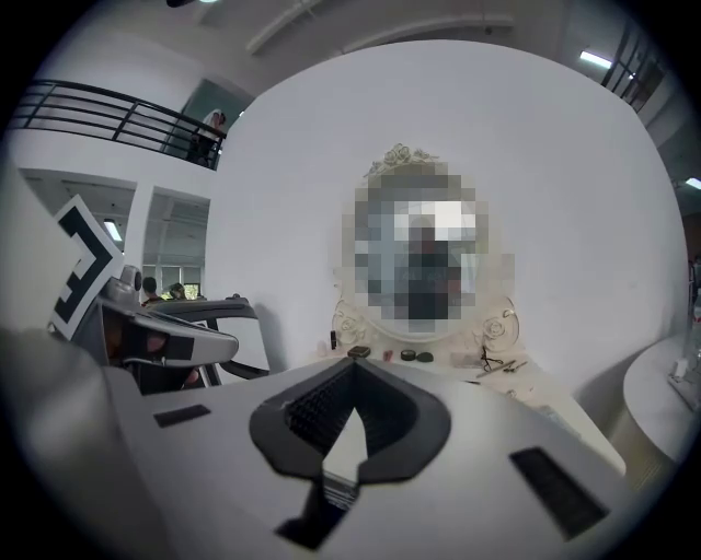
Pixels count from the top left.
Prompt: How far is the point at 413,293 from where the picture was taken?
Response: 53.9 centimetres

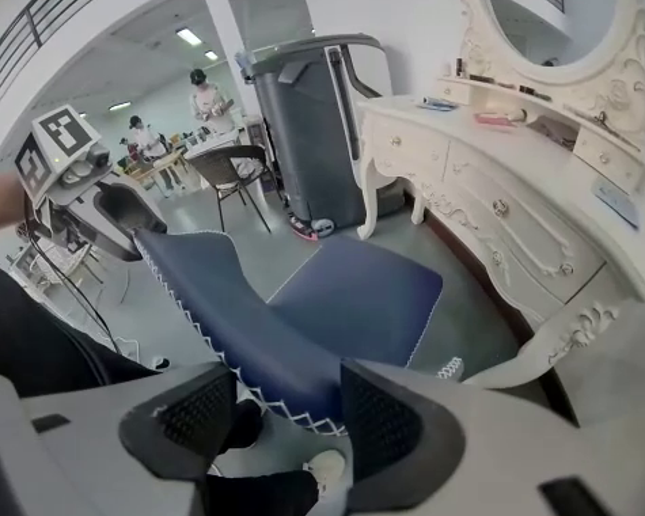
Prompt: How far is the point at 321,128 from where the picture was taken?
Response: 91.6 centimetres

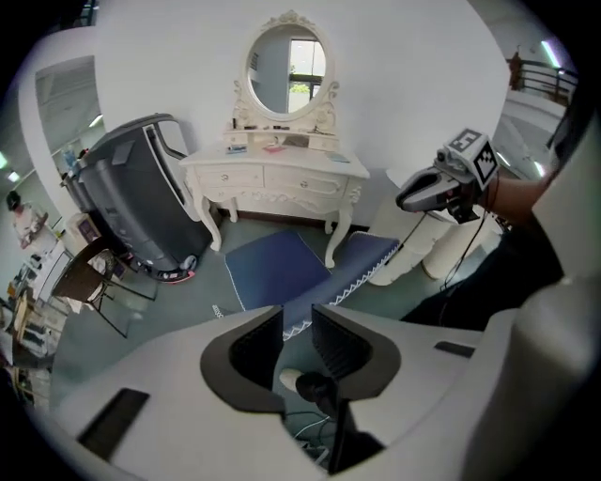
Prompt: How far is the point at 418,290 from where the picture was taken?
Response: 101.6 centimetres

